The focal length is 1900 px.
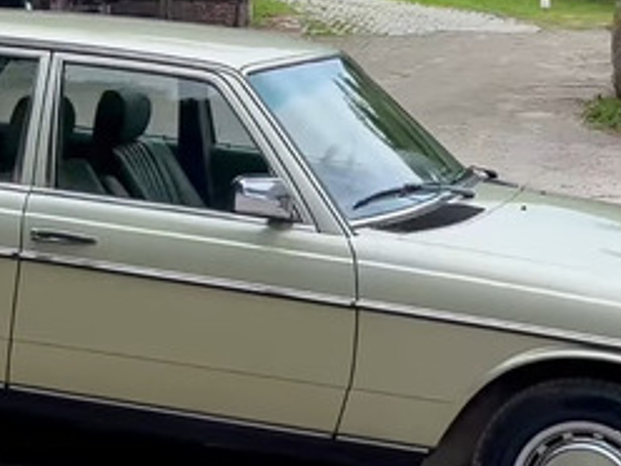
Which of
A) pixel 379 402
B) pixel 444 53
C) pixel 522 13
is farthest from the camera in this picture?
pixel 522 13

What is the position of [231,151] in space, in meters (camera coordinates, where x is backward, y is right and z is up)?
(-5.91, -0.25, 0.25)

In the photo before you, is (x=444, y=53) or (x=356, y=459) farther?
(x=444, y=53)

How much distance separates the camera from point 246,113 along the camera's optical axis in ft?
19.1

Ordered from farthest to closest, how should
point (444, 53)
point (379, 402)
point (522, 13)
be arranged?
point (522, 13) → point (444, 53) → point (379, 402)

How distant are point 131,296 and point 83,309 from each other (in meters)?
0.17

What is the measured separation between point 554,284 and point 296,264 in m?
0.75

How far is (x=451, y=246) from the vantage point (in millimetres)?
5633

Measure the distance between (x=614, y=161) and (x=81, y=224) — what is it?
1247 centimetres

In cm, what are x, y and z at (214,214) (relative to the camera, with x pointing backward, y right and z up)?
(-577, -29, 6)

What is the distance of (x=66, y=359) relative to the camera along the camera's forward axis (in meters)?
5.87

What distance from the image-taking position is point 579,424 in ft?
17.8

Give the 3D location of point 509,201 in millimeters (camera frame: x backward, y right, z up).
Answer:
(-6440, 671, 107)

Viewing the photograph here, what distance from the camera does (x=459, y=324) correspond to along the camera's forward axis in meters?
5.49

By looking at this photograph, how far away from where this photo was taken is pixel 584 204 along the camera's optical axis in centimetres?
667

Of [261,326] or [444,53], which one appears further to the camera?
[444,53]

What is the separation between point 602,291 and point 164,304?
1.30 meters

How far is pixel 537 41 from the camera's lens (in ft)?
112

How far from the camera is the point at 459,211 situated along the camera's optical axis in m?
6.10

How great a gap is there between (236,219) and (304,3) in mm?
33588

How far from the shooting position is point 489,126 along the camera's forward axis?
67.1 ft

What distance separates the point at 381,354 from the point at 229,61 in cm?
109
